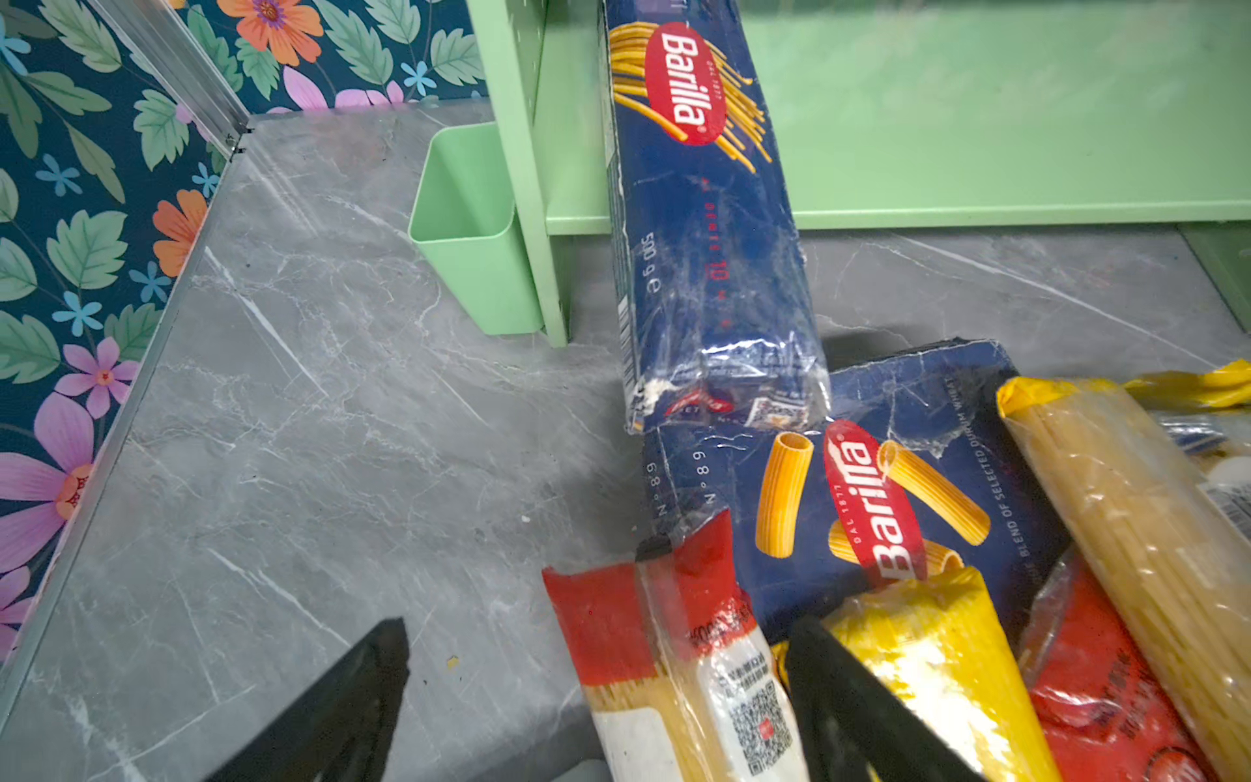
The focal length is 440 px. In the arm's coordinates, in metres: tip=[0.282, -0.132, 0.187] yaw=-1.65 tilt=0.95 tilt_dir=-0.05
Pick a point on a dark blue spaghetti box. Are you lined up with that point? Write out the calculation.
Dark blue spaghetti box: at (901, 492)
Going straight down, the gripper lands at: (605, 645)
Error right in the picture ≈ 0.148 m
Error up in the picture ≈ 0.060 m
Picture right, in the arm's axes = (cos(yaw), sin(yaw)) = (cos(-1.65), sin(-1.65)) = (-0.079, -0.997)
Picture up, in the arm's axes = (-sin(yaw), cos(yaw)) = (0.997, -0.079)
Move = error right × picture right + error up × picture up = 0.148 × (-0.079, -0.997) + 0.060 × (0.997, -0.079) = (0.048, -0.152) m
Target = tip + move = (0.282, -0.132) + (0.048, -0.152) = (0.330, -0.284) m
Length of the move = √(0.048² + (-0.152)²) = 0.159 m
Lined up (within 0.02 m)? 0.159 ≥ 0.02, so no
